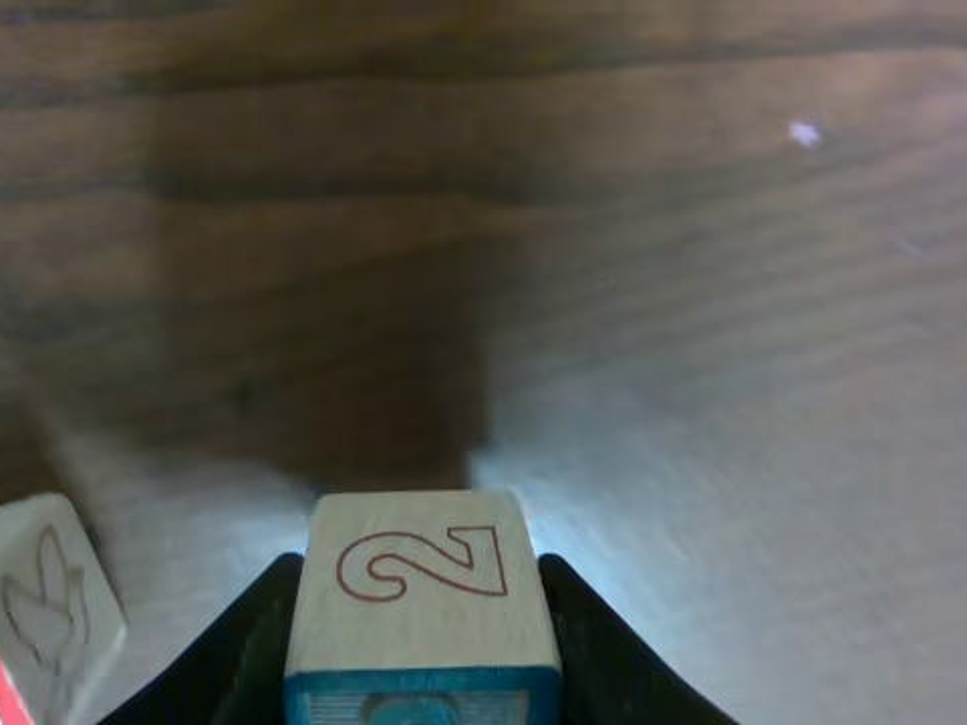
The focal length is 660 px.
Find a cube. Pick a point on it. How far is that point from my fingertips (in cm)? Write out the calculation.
Where the fingertips would meet: pixel (405, 594), depth ≈ 9.5 cm
Cube: pixel (422, 633), depth ≈ 7.5 cm
Ahead = object depth − fingertip depth = 7.5 − 9.5 = -2.0 cm
Right of the fingertips ≈ 0.2 cm
Down from the fingertips ≈ -0.3 cm
Distance = √(ahead² + right² + down²) = √((-2.0)² + 0.2² + (-0.3)²) = 2.0 cm
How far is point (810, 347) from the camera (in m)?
0.115
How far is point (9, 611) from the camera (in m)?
0.091
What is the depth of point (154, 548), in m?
0.116
